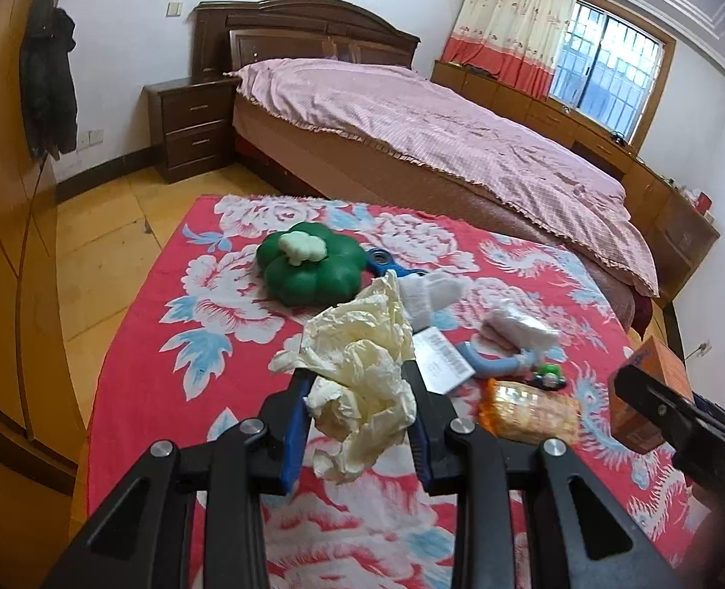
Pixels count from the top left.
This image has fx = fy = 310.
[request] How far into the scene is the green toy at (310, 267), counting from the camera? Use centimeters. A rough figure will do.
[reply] approx. 24 cm
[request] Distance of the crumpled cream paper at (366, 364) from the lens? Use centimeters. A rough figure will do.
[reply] approx. 10 cm
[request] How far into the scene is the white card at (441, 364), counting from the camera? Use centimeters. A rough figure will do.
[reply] approx. 21 cm
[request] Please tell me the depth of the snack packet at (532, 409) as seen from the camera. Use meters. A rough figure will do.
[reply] approx. 0.19 m
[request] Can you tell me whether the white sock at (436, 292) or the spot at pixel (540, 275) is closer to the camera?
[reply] the white sock at (436, 292)
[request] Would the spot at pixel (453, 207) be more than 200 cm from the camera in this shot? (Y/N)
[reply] N
